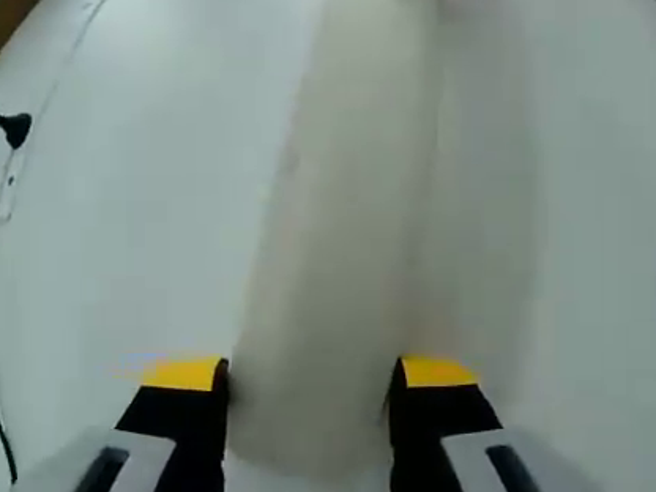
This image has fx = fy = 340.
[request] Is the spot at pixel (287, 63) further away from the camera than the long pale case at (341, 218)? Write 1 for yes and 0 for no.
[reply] 1
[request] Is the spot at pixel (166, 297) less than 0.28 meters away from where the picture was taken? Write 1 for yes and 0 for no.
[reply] 1
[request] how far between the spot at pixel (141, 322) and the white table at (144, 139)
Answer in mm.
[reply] 105
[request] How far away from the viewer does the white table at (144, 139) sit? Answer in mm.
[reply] 170
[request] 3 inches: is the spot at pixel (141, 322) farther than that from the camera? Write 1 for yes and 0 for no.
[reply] 1
